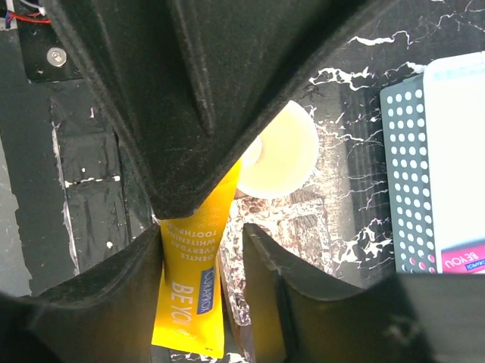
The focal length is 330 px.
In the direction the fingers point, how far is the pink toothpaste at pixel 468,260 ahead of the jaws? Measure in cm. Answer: 10.4 cm.
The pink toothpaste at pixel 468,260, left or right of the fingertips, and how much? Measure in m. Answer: 0.331 m to the right or so.
